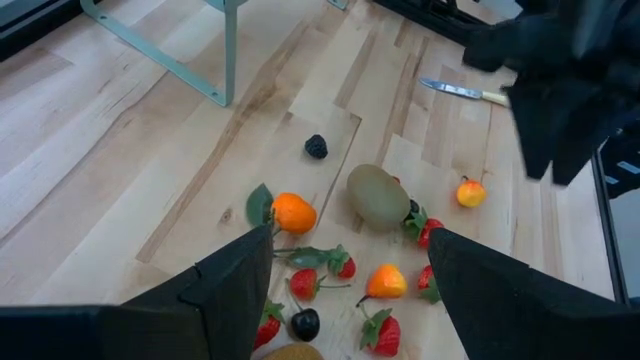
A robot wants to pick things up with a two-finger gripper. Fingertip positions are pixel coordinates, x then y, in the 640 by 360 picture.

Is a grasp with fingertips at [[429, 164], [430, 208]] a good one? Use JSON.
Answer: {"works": false, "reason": "misses"}

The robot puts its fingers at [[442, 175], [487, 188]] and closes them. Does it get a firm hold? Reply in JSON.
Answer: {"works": false, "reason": "slips"}

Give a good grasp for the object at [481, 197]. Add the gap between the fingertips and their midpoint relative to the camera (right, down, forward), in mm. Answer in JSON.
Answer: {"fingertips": [[452, 181], [480, 214]], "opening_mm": 51, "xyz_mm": [172, 18, 388]}

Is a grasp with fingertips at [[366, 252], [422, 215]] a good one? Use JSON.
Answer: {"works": false, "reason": "slips"}

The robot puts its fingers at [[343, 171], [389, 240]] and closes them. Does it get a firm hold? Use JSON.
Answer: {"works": true}

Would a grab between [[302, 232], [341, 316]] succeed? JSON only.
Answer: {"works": false, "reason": "slips"}

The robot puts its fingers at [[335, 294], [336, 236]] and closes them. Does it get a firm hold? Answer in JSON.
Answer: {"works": true}

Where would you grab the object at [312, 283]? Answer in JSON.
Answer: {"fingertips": [[276, 279], [362, 266]]}

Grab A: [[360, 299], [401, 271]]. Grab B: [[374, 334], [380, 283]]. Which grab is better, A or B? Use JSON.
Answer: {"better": "A", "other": "finger_hits_object"}

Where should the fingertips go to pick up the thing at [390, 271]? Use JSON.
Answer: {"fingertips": [[370, 260], [398, 310]]}

